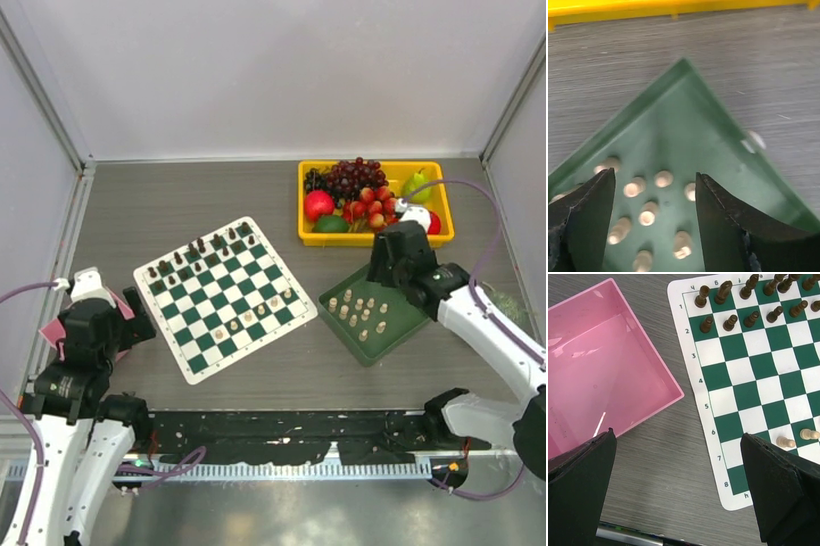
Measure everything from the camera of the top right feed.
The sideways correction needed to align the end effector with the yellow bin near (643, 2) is 10 mm left.
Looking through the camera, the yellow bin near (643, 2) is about 224 mm away.
